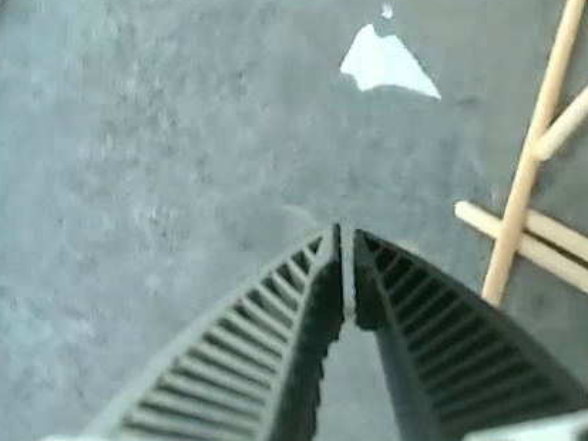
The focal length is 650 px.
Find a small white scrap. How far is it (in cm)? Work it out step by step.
Position in the image: (378, 60)
Edge pixels: (349, 48), (439, 93)
Apparent span = sqrt((439 - 349)**2 + (93 - 48)**2) = 101 px
Real span ~ 3.4 cm
Depth = focal length * real span / apparent span = 650 * 3.4 / 101 = 21.9 cm
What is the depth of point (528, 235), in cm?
18.0
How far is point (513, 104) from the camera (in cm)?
19.5
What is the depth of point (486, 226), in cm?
18.2
